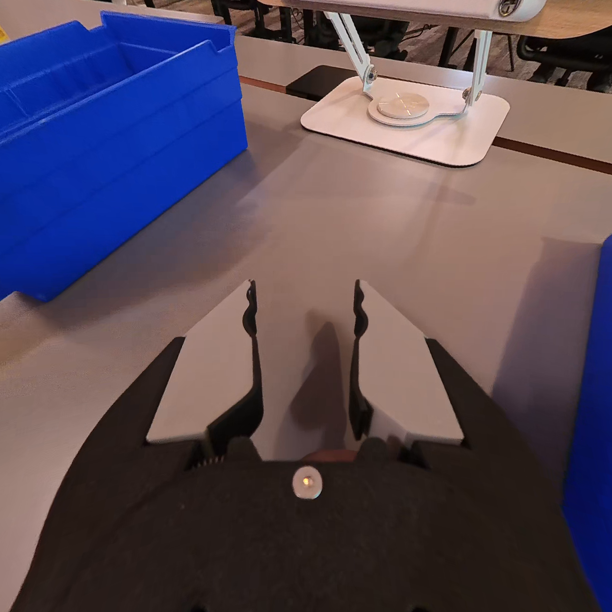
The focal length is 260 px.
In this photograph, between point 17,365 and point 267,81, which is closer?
point 17,365

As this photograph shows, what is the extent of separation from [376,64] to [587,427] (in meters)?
0.54

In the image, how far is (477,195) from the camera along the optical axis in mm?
245

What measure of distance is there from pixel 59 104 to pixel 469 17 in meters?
0.42

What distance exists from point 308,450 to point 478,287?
168mm

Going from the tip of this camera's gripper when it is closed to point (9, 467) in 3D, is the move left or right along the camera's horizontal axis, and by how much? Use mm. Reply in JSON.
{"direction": "left", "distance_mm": 178}

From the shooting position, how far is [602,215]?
0.22m

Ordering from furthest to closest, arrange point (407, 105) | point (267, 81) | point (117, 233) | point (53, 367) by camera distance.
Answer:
1. point (267, 81)
2. point (407, 105)
3. point (117, 233)
4. point (53, 367)

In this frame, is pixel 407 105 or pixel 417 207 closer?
pixel 417 207

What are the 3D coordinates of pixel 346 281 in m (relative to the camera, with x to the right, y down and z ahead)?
(0.032, -0.020, 0.206)

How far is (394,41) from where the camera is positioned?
70.59 inches

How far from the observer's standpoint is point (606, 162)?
256mm

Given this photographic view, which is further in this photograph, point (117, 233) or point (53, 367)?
point (117, 233)

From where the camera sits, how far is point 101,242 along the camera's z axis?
22.6 centimetres

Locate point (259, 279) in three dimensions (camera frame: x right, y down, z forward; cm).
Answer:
(-3.8, -2.2, 21.4)

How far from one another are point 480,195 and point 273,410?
0.875 feet

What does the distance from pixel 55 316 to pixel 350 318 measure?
237 millimetres

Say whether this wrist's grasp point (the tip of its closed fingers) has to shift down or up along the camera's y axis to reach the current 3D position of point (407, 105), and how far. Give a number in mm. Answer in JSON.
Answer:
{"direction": "up", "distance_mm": 234}

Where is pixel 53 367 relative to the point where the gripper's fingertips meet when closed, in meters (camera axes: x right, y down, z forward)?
(-0.183, 0.059, 0.034)

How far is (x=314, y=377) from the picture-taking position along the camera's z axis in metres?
0.17

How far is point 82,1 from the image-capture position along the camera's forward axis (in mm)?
726

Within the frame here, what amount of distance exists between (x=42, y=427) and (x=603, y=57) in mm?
2109

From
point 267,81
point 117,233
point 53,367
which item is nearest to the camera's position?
point 53,367

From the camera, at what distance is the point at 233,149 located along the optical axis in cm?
29.8

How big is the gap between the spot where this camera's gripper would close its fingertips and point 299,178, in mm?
178

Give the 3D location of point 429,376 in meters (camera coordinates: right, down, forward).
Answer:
(0.037, 0.021, 0.077)

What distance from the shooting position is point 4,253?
174mm
